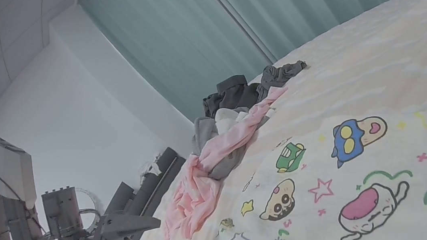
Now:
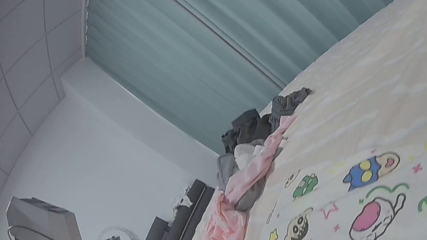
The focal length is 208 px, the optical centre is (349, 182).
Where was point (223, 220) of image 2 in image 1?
[194, 187]
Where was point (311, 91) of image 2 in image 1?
[307, 66]
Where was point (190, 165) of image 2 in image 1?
[165, 134]
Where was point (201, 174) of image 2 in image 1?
[174, 143]
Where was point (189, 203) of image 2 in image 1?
[158, 172]
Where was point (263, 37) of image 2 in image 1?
[263, 8]
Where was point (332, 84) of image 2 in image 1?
[331, 61]
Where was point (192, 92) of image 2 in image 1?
[178, 54]
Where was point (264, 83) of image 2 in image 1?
[258, 58]
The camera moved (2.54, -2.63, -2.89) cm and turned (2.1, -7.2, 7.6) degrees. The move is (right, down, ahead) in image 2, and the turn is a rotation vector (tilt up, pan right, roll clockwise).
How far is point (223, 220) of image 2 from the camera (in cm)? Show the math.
Same point in image 1: (194, 187)
Lens distortion: too large to triangulate
Depth ≈ 46.3 cm
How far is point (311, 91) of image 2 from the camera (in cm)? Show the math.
Same point in image 1: (307, 66)
Lens distortion: too large to triangulate
Depth ≈ 71.3 cm
